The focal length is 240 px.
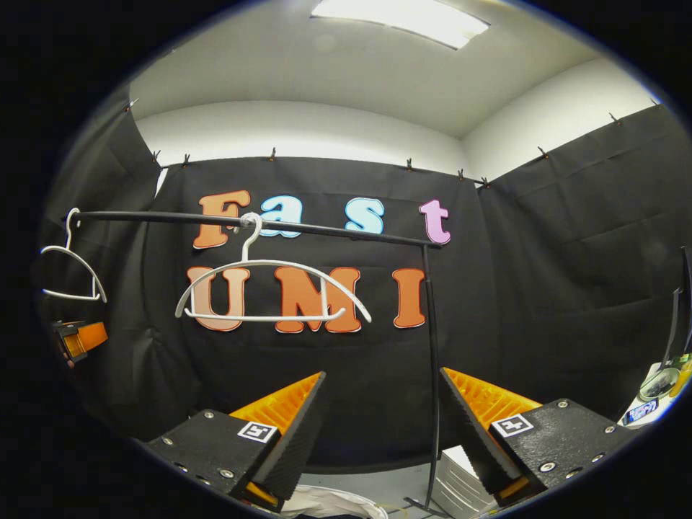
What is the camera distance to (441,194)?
1.31m

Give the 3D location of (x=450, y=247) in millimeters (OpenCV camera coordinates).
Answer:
(589, -79, 1208)

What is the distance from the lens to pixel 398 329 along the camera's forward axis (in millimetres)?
1047

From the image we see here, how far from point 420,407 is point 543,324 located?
83.2 centimetres

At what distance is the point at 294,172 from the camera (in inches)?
46.54

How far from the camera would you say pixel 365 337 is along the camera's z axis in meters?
1.02

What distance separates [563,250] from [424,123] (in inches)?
87.28

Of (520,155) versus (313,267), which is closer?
(313,267)

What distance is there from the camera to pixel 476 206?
133.1cm

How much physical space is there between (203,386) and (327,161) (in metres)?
1.51

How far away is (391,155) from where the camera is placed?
193.0 centimetres

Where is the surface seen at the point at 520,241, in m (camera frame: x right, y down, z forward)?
(1.017, -0.132, 1.073)

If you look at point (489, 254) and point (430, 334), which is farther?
point (489, 254)

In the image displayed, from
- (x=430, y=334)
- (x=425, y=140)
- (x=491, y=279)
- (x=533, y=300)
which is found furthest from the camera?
(x=425, y=140)

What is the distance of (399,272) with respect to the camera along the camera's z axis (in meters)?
1.14

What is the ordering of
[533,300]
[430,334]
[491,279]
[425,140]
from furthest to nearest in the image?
[425,140] > [491,279] > [533,300] > [430,334]

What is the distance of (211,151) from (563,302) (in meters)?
2.50

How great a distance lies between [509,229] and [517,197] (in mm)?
245

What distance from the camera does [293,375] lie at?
3.032ft

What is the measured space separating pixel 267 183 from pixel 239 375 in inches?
43.01

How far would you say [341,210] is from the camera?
1166 millimetres

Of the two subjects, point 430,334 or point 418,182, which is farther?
point 418,182

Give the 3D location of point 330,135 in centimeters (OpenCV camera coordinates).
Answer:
(-17.6, -125.4, 180.5)
